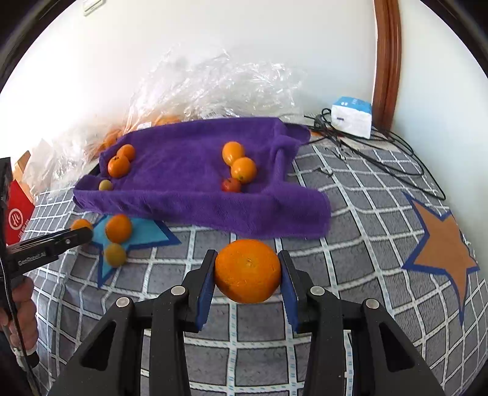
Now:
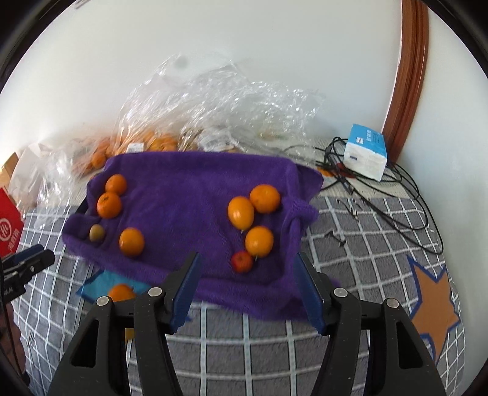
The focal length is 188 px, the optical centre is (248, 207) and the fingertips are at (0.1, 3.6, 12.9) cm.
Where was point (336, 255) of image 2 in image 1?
[324, 183]
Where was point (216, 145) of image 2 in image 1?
[214, 116]
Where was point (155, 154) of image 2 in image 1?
[161, 127]
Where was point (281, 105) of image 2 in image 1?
[269, 80]
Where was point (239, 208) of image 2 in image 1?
[231, 151]
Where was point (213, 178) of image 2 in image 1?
[211, 138]
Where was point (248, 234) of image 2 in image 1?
[233, 164]
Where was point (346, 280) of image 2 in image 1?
[336, 202]
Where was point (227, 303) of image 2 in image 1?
[214, 218]
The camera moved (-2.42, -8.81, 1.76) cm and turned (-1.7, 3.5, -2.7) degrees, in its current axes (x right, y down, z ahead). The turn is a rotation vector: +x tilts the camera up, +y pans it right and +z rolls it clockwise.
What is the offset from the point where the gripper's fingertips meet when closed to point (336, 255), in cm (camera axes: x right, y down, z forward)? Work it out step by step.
Match in image 1: (324, 183)
Lens distortion: too large to triangulate
Estimated depth ≈ 20.1 cm
Right of the camera ≈ 10.5 cm
Down from the camera ≈ 5.7 cm
Offset = (right, down, depth) - fingertips = (10.5, 5.7, 20.1) - (0.1, 3.6, 12.9) = (10.4, 2.1, 7.2) cm
Between the fingers? no
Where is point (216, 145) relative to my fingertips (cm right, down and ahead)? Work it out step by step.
Match in image 1: (214, 116)
Lens distortion: too large to triangulate
Estimated depth ≈ 31.1 cm
Right of the camera ≈ -5.4 cm
Down from the camera ≈ -10.7 cm
Offset = (right, down, depth) - fingertips = (-5.4, -10.7, 31.1) - (0.1, 3.6, 12.9) = (-5.5, -14.3, 18.2) cm
Between the fingers? no
